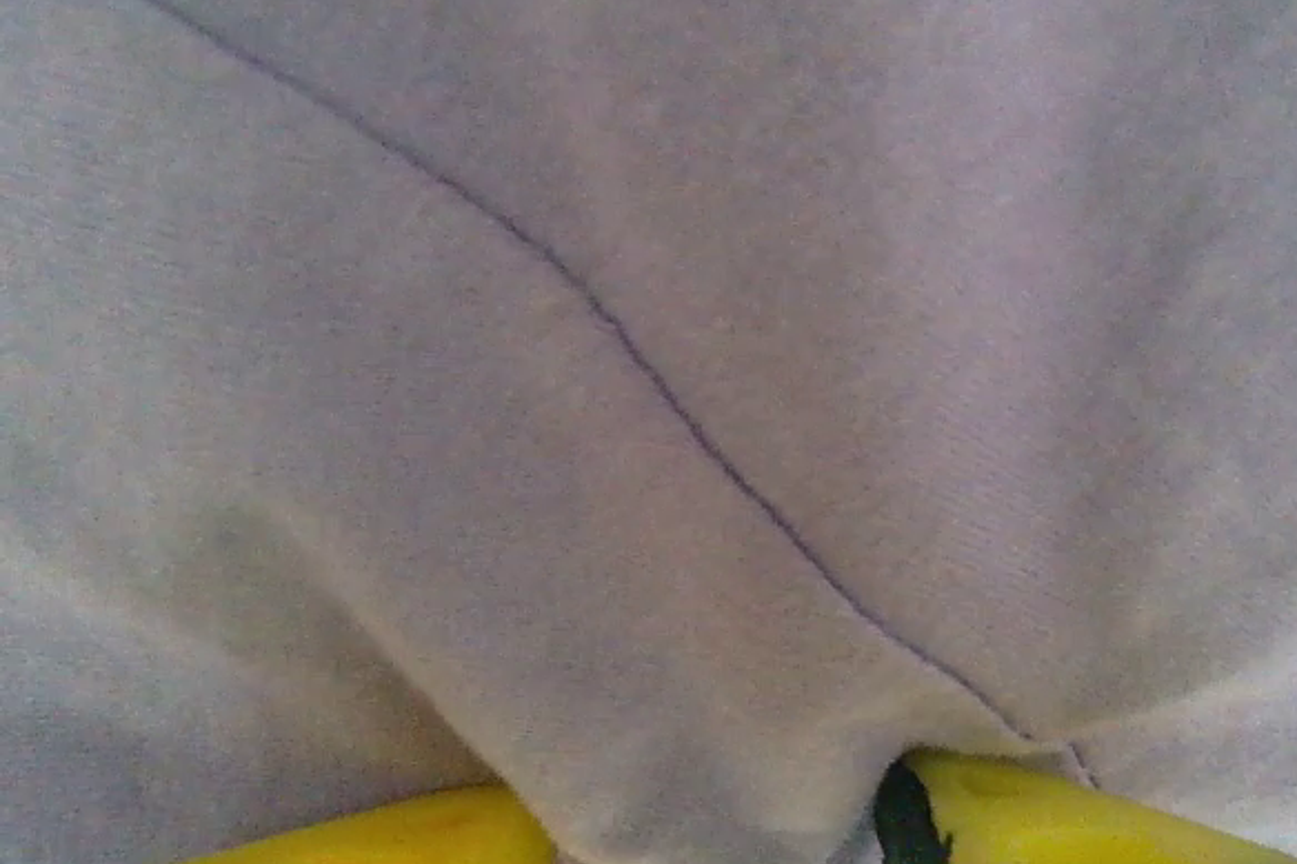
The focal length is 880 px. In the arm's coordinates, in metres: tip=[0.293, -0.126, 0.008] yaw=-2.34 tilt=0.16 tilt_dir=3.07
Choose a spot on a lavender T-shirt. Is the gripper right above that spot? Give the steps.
Lavender T-shirt: pixel (734, 169)
Spot straight below the gripper: (710, 783)
Offset right in the image ≈ 0.002 m
Offset up in the image ≈ 0.066 m
Image right, in the arm's axes = (cos(yaw), sin(yaw)) = (cos(-2.34), sin(-2.34)) = (-0.696, -0.718)
Image up, in the arm's axes = (-sin(yaw), cos(yaw)) = (0.718, -0.696)
Move = offset right × image right + offset up × image up = 0.002 × (-0.696, -0.718) + 0.066 × (0.718, -0.696) = (0.046, -0.047) m
Target = tip + move = (0.293, -0.126) + (0.046, -0.047) = (0.339, -0.173) m
Length of the move = √(0.046² + (-0.047)²) = 0.066 m
Lined up (within 0.02 m)? 0.066 ≥ 0.02, so no
